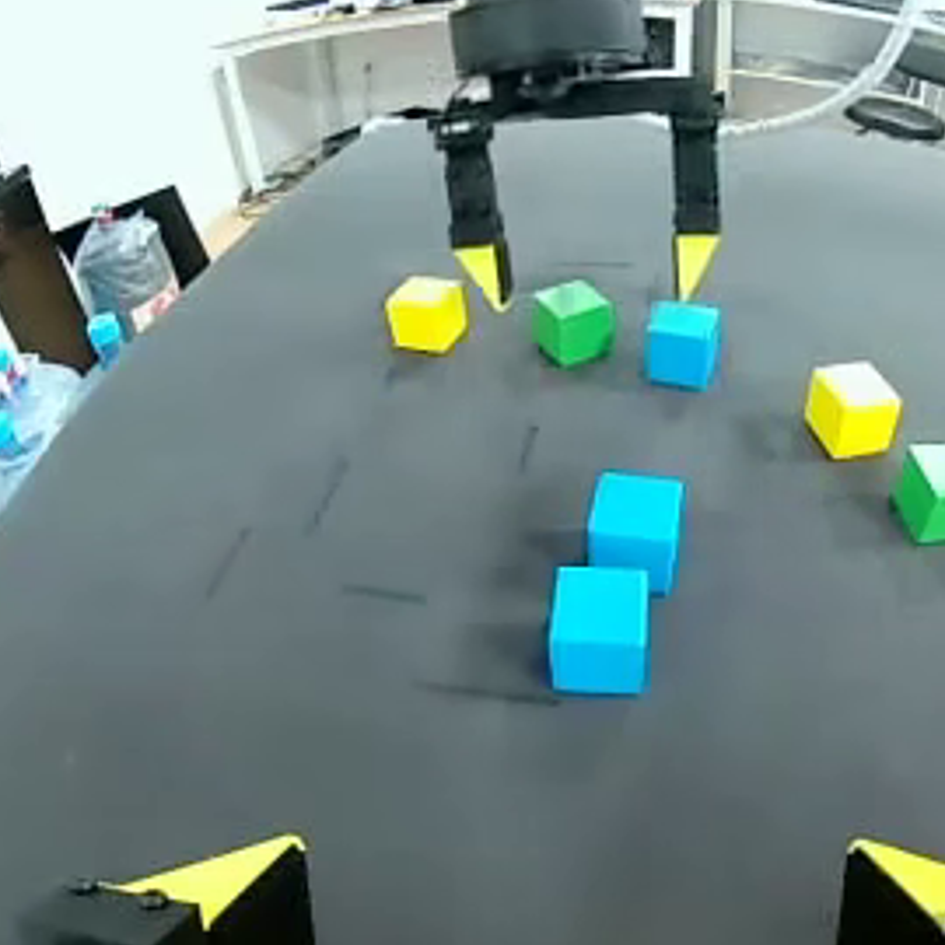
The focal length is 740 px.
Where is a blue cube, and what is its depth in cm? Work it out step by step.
Location: (596, 635)
Edge pixels: (598, 568), (598, 691)
Span in pixels = 691 - 568 = 123 px
True span ~ 4.0 cm
Distance = focal length * true span / span in pixels = 740 * 4.0 / 123 = 24.1 cm
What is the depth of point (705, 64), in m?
2.10
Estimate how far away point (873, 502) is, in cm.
29.7
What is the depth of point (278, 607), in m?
0.28
